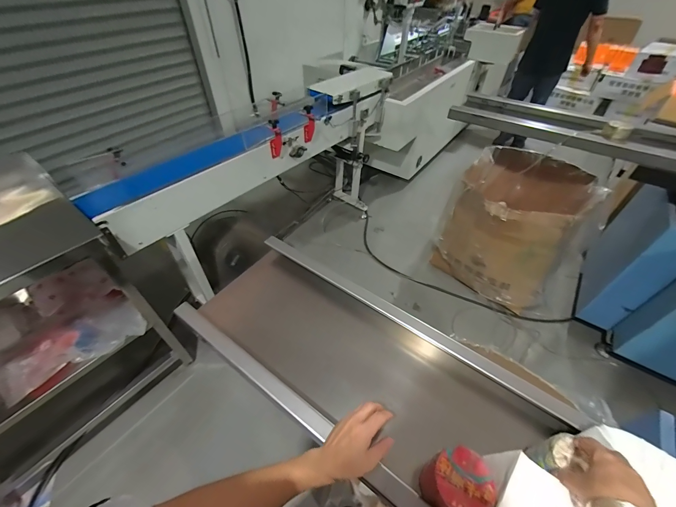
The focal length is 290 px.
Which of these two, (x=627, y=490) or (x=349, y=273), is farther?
(x=349, y=273)

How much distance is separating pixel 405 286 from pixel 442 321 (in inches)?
12.29

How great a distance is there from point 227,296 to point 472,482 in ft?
1.975

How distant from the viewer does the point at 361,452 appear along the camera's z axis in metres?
0.438

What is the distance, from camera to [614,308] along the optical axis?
1469 millimetres

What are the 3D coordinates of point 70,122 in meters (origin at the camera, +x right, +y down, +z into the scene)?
(-1.882, -0.920, 2.069)

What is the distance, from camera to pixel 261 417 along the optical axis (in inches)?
50.40

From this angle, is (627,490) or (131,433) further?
(131,433)

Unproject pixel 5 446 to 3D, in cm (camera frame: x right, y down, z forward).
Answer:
(-137.7, 79.8, 121.8)

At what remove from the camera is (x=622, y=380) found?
137.2 cm

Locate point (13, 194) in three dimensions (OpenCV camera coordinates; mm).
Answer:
(-1074, -197, 973)

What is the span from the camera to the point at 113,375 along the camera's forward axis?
1.435m

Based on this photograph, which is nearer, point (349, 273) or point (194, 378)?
point (194, 378)

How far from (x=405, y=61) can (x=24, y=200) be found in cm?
257.9

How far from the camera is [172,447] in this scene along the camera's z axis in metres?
1.187

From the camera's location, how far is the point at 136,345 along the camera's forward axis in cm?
144.0

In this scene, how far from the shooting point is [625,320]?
1431 mm

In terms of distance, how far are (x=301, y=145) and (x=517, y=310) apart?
60.68 inches

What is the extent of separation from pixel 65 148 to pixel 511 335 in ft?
10.077

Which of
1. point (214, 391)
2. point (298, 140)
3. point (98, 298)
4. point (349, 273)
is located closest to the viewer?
point (98, 298)

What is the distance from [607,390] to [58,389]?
227.6 cm

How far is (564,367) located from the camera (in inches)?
57.69

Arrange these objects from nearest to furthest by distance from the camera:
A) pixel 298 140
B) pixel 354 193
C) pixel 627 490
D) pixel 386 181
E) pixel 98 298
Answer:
pixel 627 490
pixel 98 298
pixel 298 140
pixel 354 193
pixel 386 181
